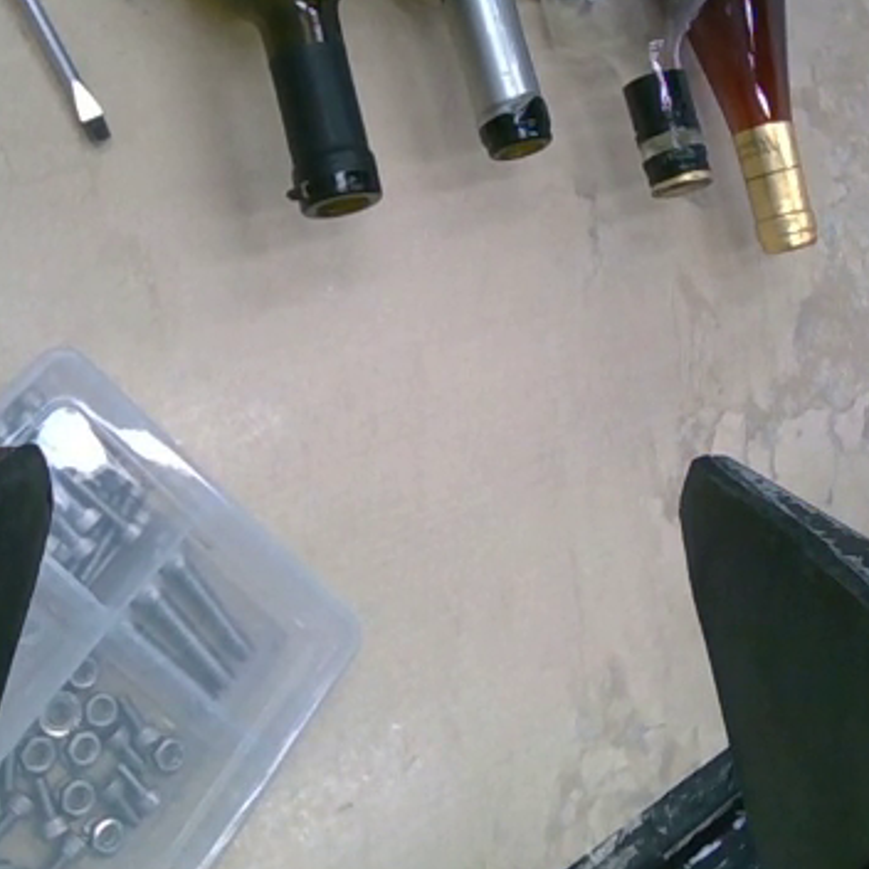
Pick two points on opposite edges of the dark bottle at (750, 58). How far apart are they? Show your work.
Real span ≈ 4.2 cm
Edge pixels: (702, 64), (786, 54)
Apparent span = √((786 − 702)² + (64 − 54)²) = 85 px
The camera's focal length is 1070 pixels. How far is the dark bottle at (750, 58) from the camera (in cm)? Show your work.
Distance = focal length × real span / apparent span = 1070 × 4.2 / 85 = 52.9 cm
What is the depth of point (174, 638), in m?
0.315
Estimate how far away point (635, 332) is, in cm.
50.6
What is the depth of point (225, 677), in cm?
31.9
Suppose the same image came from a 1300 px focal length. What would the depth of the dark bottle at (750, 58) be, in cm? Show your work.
Distance = focal length × real span / apparent span = 1300 × 4.2 / 85 = 64.2 cm
